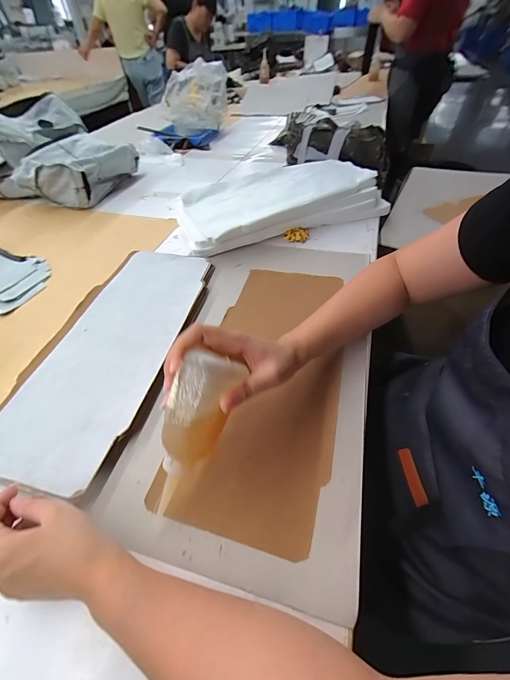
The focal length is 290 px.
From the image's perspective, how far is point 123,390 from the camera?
0.380 meters

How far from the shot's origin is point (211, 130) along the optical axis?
3.594 ft

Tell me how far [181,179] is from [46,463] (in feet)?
2.759

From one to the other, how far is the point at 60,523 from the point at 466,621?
0.462m

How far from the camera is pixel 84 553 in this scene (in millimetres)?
240

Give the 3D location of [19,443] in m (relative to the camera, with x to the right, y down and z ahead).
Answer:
(-0.267, 0.117, 0.331)

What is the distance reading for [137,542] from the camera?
28.7cm

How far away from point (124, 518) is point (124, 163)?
876mm

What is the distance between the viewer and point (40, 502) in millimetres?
276

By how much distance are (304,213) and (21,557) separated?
63.5 cm

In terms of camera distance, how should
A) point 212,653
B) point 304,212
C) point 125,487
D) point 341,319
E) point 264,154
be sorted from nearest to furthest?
point 212,653 → point 125,487 → point 341,319 → point 304,212 → point 264,154

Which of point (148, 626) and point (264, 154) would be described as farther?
point (264, 154)

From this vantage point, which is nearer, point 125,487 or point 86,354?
point 125,487

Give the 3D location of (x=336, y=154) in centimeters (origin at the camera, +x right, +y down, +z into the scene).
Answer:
(20.9, -47.9, 75.5)

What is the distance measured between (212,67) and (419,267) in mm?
1163

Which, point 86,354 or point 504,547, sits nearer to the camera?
point 504,547

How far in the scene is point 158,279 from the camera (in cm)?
53.3

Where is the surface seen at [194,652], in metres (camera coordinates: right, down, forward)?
(-0.042, 0.214, 0.200)

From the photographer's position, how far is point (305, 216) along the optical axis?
60.9cm

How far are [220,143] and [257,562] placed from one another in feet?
4.098

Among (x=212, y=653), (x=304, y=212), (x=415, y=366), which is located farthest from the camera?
(x=304, y=212)

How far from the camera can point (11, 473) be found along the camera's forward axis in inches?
12.37

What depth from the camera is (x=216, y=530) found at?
28.6cm
